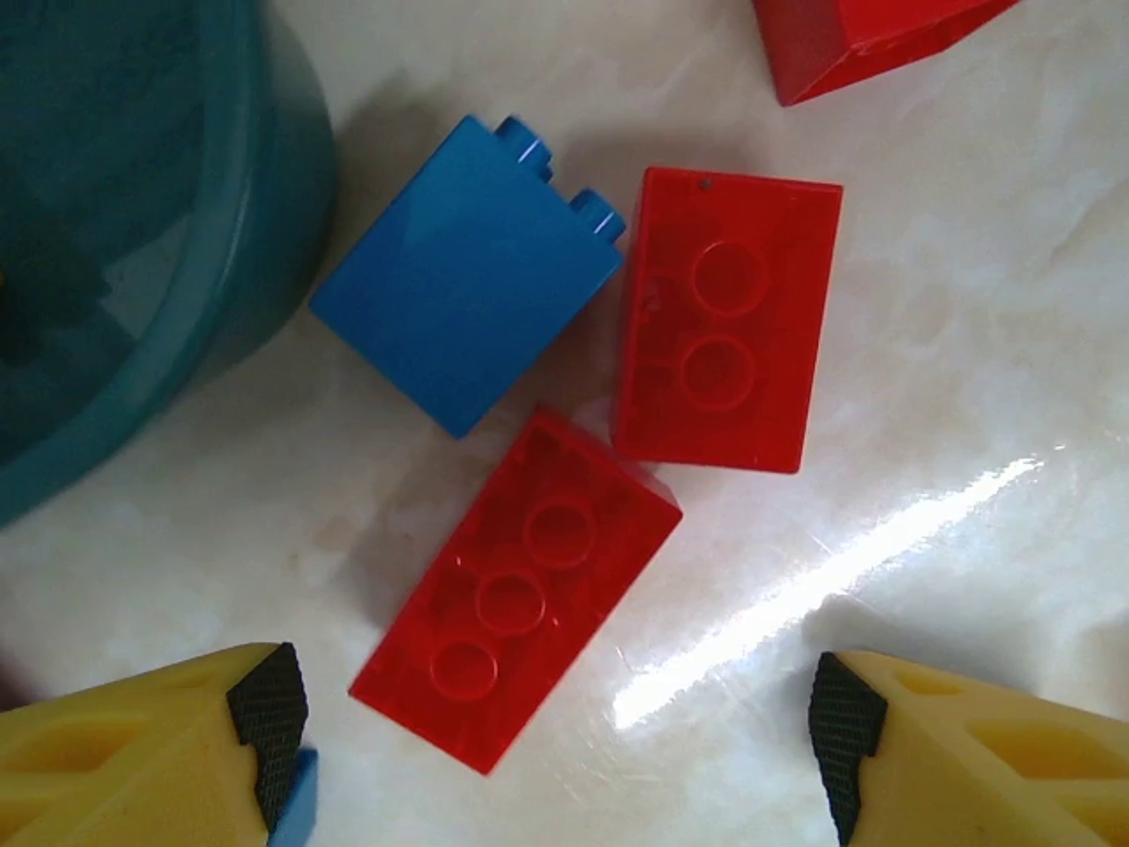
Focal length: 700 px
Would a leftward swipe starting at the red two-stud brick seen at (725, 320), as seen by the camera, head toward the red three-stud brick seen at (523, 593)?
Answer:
Yes.
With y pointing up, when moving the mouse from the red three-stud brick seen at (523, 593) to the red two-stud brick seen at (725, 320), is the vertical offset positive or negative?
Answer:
Positive.
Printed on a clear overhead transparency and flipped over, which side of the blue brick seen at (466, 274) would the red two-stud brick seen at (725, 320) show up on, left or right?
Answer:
Left.
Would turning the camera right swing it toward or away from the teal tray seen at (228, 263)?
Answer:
Away from.
